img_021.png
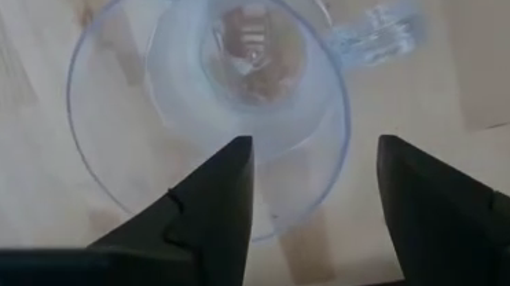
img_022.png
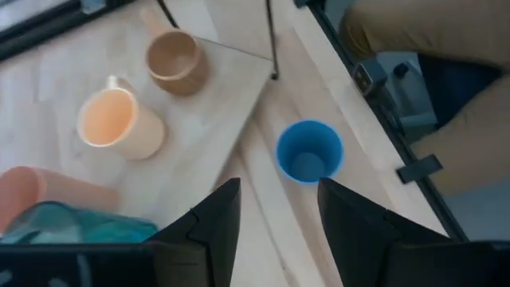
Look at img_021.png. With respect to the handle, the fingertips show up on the left side of the frame.
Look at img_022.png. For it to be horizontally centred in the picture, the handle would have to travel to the right.
